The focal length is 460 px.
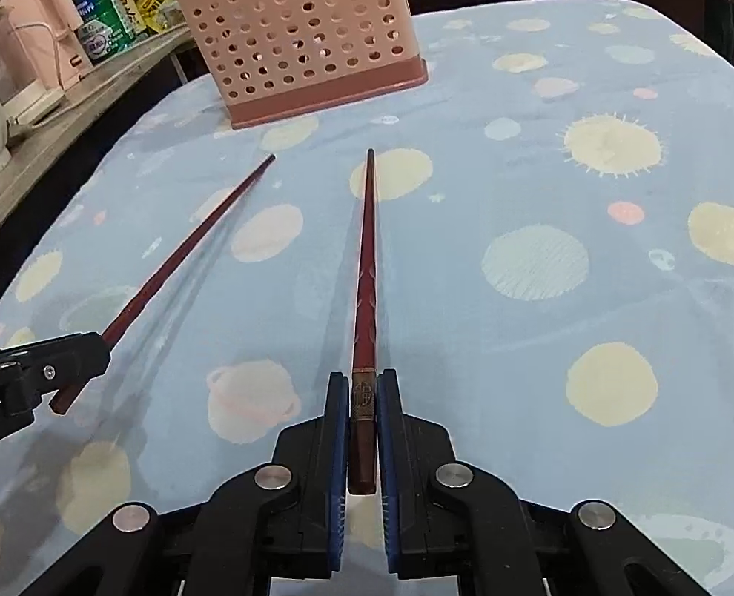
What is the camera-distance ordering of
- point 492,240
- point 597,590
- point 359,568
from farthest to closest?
point 492,240 → point 359,568 → point 597,590

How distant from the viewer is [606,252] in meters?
0.19

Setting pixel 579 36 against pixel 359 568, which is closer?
pixel 359 568

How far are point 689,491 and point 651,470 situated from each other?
17 millimetres

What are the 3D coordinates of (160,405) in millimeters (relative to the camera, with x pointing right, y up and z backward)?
(-99, -53, -202)

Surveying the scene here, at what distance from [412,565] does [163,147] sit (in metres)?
0.46

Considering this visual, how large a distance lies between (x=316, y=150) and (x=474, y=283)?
0.17 metres

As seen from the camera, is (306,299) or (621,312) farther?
(306,299)

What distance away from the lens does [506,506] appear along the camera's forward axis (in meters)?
0.07

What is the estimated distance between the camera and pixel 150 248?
0.972ft

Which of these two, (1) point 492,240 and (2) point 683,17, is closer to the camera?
(1) point 492,240

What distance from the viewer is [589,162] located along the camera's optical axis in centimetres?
22.8

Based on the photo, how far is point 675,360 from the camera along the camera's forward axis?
145 millimetres

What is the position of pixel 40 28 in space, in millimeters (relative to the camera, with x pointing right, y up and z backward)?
(-572, 460, -543)

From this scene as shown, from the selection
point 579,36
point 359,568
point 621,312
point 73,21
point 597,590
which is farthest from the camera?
point 73,21

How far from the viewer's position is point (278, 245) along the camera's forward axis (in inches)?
10.01

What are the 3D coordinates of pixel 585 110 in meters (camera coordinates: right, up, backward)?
(0.146, 0.123, -0.263)

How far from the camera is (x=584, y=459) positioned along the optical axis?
136 mm

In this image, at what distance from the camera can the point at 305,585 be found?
0.13 meters

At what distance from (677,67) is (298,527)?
40.2cm

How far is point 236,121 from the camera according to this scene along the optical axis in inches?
15.36

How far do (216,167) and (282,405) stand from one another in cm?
23.5

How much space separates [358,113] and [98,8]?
775 millimetres
